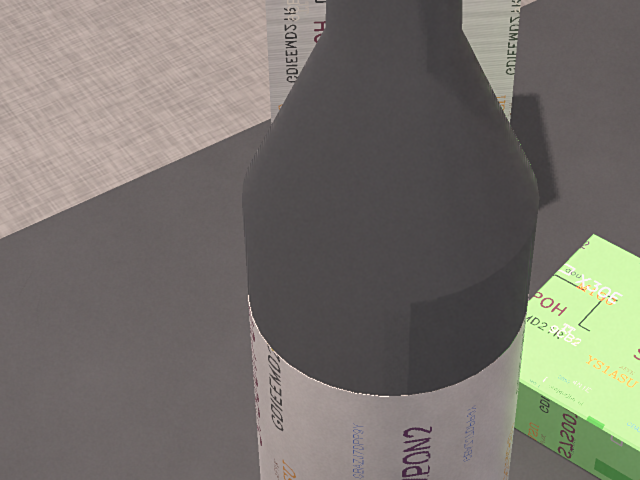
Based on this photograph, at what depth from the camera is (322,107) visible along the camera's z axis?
0.381m

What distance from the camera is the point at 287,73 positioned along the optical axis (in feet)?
1.984

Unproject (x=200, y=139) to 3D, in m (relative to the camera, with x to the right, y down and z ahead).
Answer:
(-0.149, -0.125, 2.033)

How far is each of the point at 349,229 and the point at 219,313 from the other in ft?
0.850

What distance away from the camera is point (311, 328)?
40.7 centimetres

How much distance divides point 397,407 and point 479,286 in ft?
0.144

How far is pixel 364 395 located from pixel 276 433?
45mm

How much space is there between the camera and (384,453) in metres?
0.434

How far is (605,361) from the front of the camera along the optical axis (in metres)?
0.582

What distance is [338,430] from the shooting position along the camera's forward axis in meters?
0.431

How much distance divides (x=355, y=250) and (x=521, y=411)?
0.218 meters

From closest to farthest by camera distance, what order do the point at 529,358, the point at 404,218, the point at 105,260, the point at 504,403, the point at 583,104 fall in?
the point at 404,218 → the point at 504,403 → the point at 529,358 → the point at 105,260 → the point at 583,104

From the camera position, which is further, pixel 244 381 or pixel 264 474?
pixel 244 381

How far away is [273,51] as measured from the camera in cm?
59.7

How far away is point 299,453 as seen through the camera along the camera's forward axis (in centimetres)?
44.9

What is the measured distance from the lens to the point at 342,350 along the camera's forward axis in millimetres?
407

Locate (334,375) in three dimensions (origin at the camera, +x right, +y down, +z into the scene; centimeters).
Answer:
(0.4, 3.4, 41.5)

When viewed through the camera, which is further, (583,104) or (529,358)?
(583,104)

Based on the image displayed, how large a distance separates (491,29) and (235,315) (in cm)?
15.0

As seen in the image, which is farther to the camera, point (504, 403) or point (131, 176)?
point (131, 176)

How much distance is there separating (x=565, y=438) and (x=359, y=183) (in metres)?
0.229

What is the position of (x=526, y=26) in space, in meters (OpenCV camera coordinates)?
(0.096, -0.100, 0.762)

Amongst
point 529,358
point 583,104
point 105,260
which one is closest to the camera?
point 529,358
